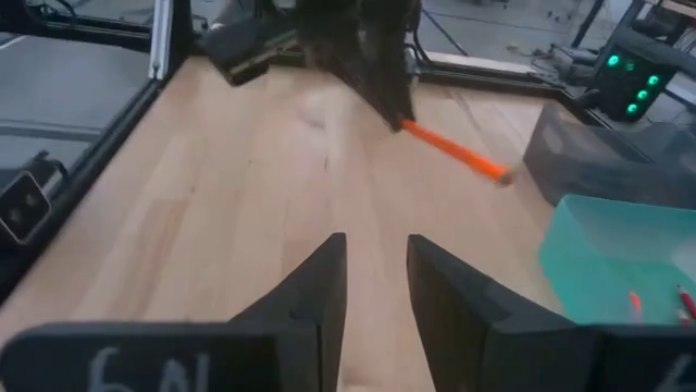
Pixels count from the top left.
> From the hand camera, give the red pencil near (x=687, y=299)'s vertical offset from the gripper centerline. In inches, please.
down 6
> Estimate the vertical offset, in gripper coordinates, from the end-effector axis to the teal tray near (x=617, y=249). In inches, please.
down 5
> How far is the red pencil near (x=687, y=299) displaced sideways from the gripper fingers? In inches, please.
right 13
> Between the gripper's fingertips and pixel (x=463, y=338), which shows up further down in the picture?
pixel (x=463, y=338)
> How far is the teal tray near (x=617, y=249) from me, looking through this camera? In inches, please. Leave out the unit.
15
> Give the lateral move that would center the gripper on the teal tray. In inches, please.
right 11
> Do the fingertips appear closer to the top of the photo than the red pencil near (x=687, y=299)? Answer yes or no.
yes
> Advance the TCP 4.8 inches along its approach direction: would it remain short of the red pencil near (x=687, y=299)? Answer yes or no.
yes
